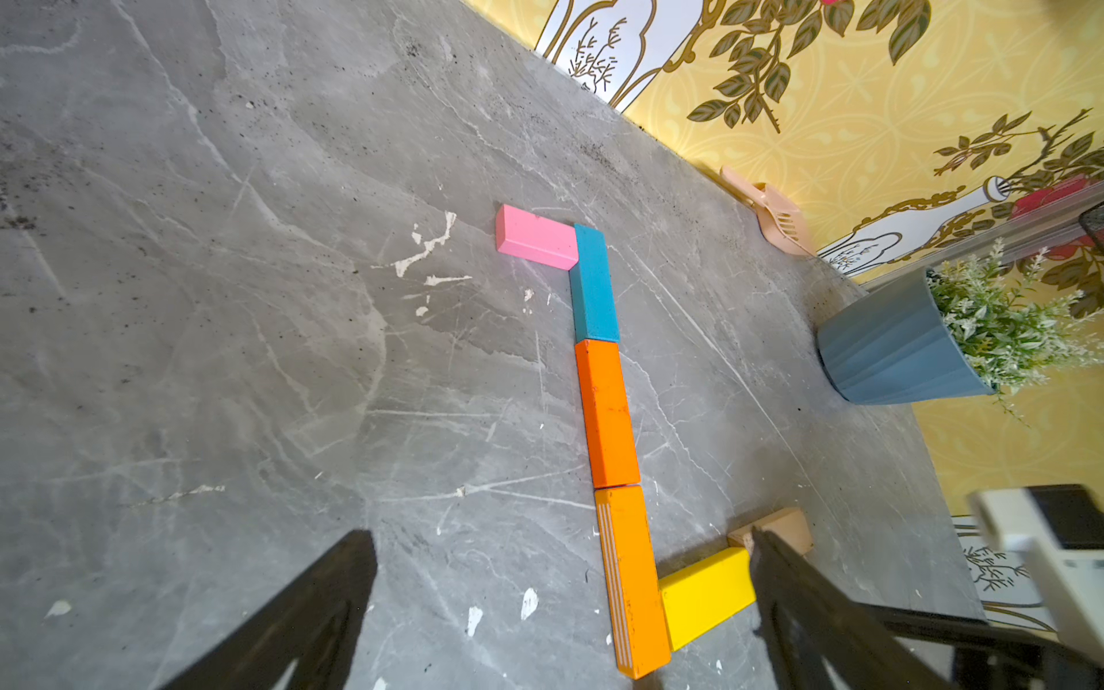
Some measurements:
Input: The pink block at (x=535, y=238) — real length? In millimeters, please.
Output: 62 mm
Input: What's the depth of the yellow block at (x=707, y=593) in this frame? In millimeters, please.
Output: 242 mm
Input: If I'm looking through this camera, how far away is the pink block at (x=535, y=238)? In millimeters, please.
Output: 268 mm
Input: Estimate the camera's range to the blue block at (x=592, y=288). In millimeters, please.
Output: 282 mm
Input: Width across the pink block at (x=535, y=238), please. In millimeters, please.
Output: 31 mm
